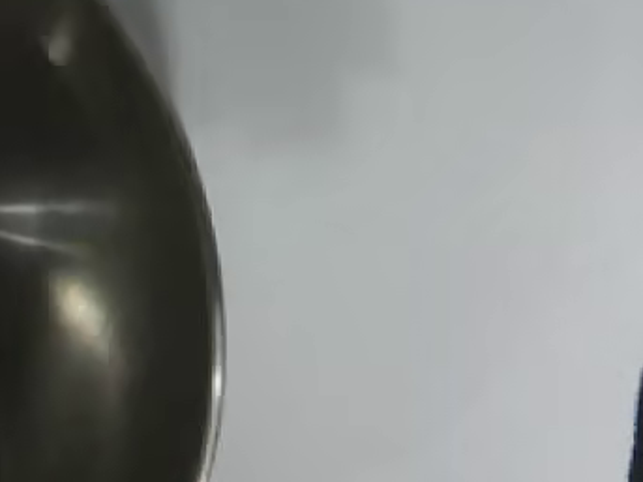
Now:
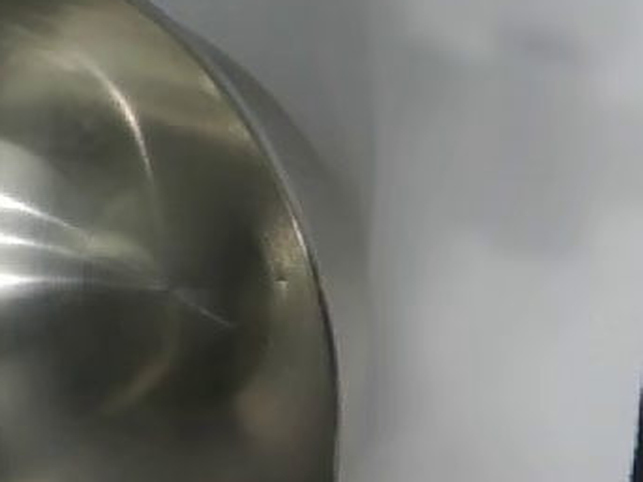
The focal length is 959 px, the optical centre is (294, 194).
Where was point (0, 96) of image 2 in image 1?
out of view
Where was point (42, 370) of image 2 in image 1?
out of view
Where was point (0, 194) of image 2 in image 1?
out of view
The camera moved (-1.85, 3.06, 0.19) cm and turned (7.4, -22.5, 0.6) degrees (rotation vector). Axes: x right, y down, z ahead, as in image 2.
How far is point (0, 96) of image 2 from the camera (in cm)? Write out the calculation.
Match in image 1: out of view, so can't triangulate
Estimated depth ≈ 29.7 cm
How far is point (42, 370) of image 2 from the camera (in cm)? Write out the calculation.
Match in image 1: out of view, so can't triangulate
Estimated depth ≈ 31.6 cm
